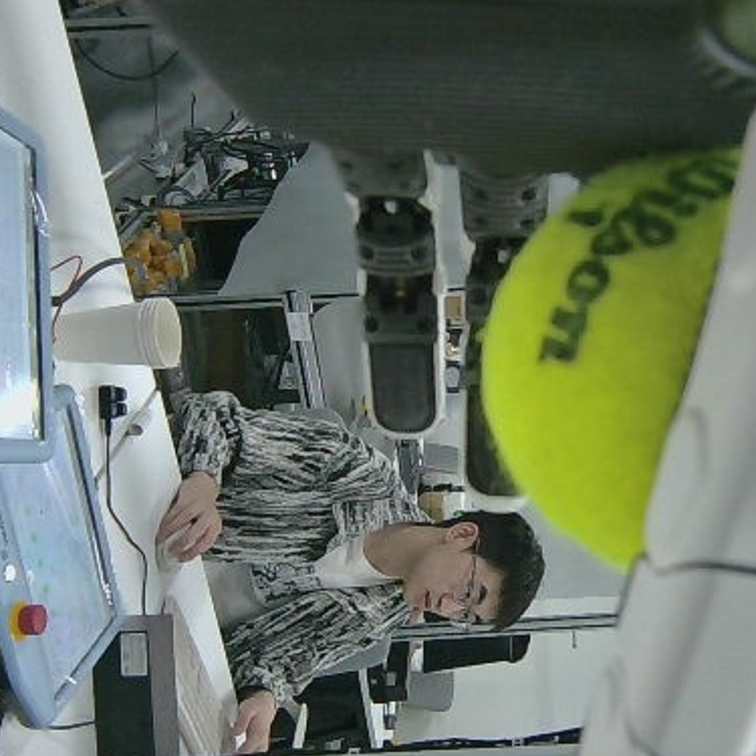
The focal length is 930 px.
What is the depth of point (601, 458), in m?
0.114
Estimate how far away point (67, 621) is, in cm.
96.4
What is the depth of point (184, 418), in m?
1.592
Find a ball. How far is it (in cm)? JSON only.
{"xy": [599, 305], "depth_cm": 10.8}
